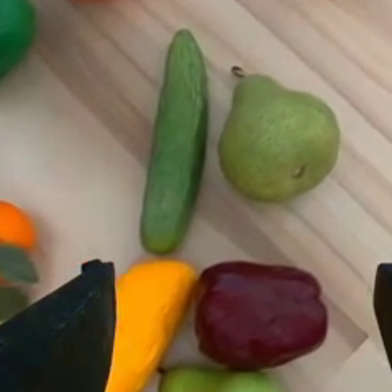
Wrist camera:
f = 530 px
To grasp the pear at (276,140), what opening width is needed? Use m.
around 0.076 m
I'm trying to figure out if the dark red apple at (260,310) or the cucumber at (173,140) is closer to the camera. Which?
the dark red apple
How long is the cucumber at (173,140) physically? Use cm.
around 15.9 cm
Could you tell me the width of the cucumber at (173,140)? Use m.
around 0.039 m
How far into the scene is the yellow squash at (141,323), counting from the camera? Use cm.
around 33.0 cm
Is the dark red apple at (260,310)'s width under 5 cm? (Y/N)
N
